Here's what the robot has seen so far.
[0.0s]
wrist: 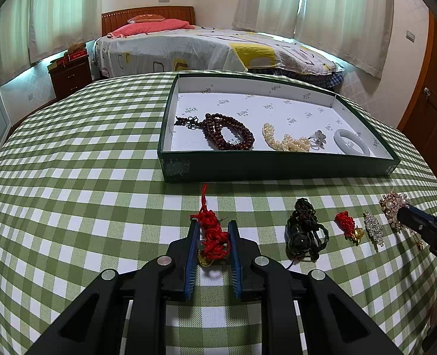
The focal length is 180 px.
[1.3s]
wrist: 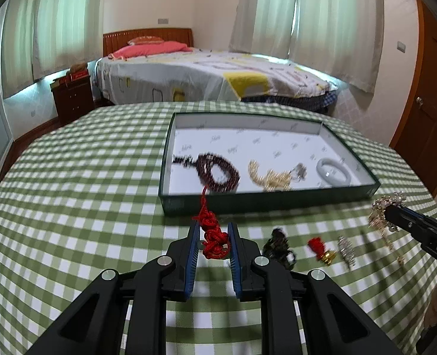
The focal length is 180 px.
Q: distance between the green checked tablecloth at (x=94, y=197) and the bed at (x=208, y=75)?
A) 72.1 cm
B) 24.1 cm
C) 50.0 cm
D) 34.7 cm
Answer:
C
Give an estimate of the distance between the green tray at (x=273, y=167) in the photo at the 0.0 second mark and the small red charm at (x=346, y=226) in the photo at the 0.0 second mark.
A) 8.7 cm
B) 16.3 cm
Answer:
A
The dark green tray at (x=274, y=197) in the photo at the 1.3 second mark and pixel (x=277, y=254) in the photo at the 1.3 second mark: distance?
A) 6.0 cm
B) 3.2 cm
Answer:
A
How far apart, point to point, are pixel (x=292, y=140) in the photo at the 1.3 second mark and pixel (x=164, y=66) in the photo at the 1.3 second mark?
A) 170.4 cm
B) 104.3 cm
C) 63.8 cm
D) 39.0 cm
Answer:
C
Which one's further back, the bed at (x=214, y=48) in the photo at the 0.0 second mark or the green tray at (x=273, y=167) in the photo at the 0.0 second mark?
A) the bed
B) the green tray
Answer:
A
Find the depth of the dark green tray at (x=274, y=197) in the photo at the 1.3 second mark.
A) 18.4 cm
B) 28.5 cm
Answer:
A
